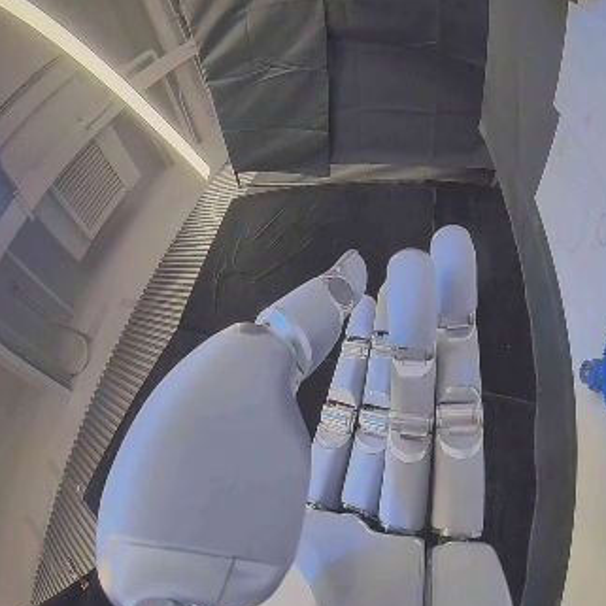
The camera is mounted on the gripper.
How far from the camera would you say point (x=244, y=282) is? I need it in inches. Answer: approximately 43.3 in
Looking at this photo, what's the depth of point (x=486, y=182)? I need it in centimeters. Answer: approximately 100.9 cm
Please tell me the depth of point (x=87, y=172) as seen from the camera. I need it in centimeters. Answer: approximately 133.4 cm
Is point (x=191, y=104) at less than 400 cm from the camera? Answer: yes
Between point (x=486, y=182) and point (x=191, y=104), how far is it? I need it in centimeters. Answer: approximately 266.5 cm
